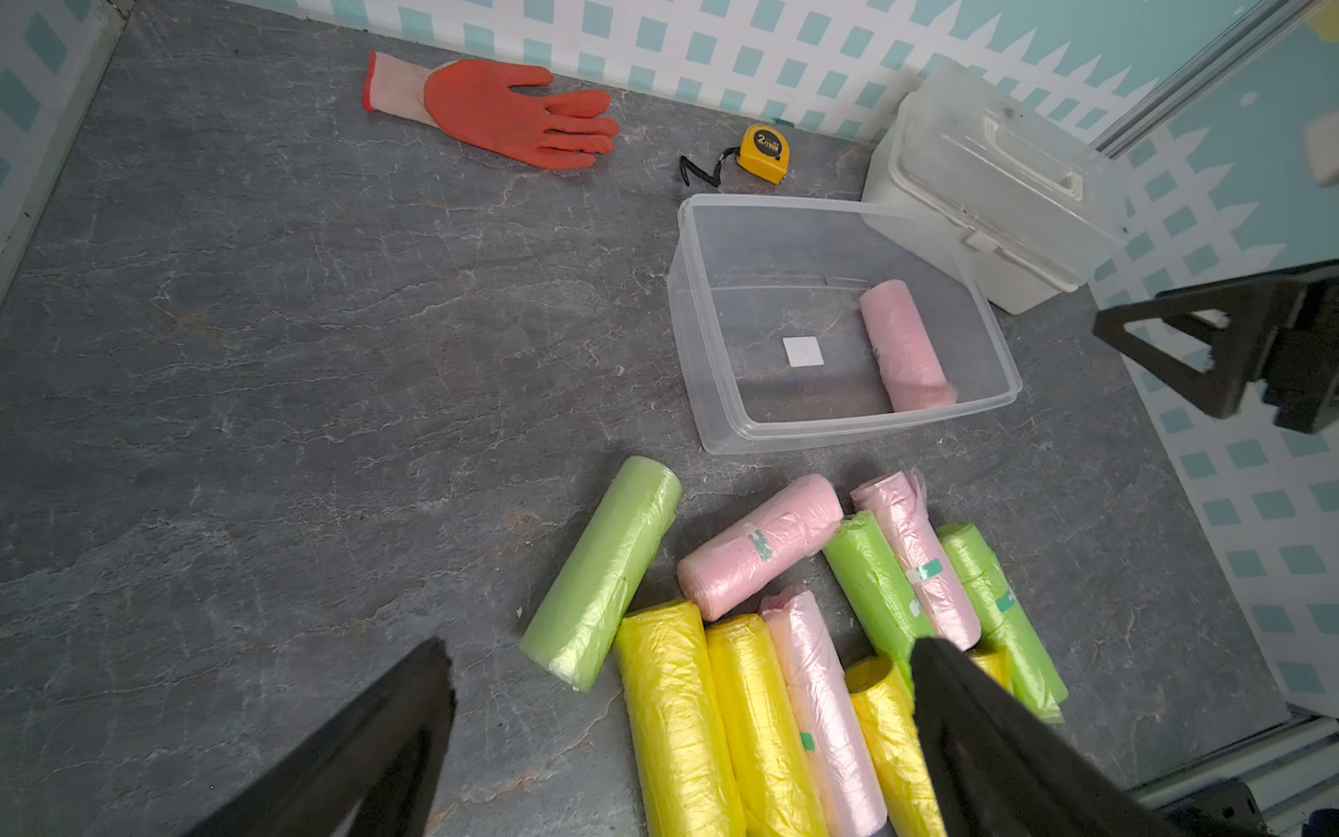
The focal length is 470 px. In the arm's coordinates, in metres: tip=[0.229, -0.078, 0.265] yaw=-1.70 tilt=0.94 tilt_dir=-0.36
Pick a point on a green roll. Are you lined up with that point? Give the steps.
Green roll: at (574, 626)
Going straight down, the gripper lands at: (571, 648)
Gap right in the image: about 0.001 m
Gap up in the image: about 0.011 m
Image right, in the arm's axes = (cos(yaw), sin(yaw)) = (cos(-1.70), sin(-1.70)) = (-0.129, -0.992)
Image up, in the arm's axes = (-sin(yaw), cos(yaw)) = (0.992, -0.129)
Move = gap right * image right + gap up * image up = 0.001 * (-0.129, -0.992) + 0.011 * (0.992, -0.129) = (0.011, -0.002) m
Goal = tip + move = (0.229, -0.078) + (0.011, -0.002) = (0.240, -0.080) m
Distance to move = sqrt(0.011^2 + (-0.002)^2) = 0.011 m
Lined up (within 0.02 m)? 0.011 < 0.02, so yes
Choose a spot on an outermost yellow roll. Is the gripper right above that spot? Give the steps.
Outermost yellow roll: at (778, 792)
Going straight down, the gripper lands at: (571, 648)
Gap right in the image: about 0.133 m
Gap up in the image: about -0.077 m
Image right, in the arm's axes = (cos(yaw), sin(yaw)) = (cos(-1.70), sin(-1.70)) = (-0.129, -0.992)
Image up, in the arm's axes = (-sin(yaw), cos(yaw)) = (0.992, -0.129)
Move = gap right * image right + gap up * image up = 0.133 * (-0.129, -0.992) + (-0.077) * (0.992, -0.129) = (-0.094, -0.122) m
Goal = tip + move = (0.229, -0.078) + (-0.094, -0.122) = (0.135, -0.200) m
Distance to move = sqrt((-0.094)^2 + (-0.122)^2) = 0.154 m
Lined up (within 0.02 m)? 0.154 >= 0.02, so no
